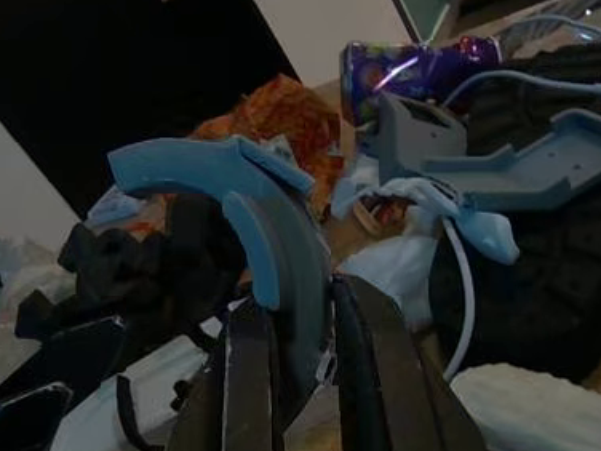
Query: Is the surface at 515,229 less than 40 centimetres away from where the picture was taken?
Result: Yes
Query: How far into the scene is the surface at 373,234, counting from the camera?
Result: About 38.2 centimetres from the camera.
Query: which one closer to camera, the surface at 585,229 or the surface at 253,410?
Result: The surface at 253,410 is closer.
Query: Range to the surface at 481,288?
Result: About 25.5 centimetres.
Query: depth of the surface at 280,171
Result: That's 11.7 centimetres.
Query: Is the surface at 288,336 nearer than 19 centimetres to the camera or not?
Result: Yes
Query: what's the real distance the surface at 515,229 to the surface at 585,229
Result: Roughly 2.6 centimetres in a straight line.
Query: What's the distance between the surface at 253,410 and the surface at 373,234?
Result: 30.9 centimetres
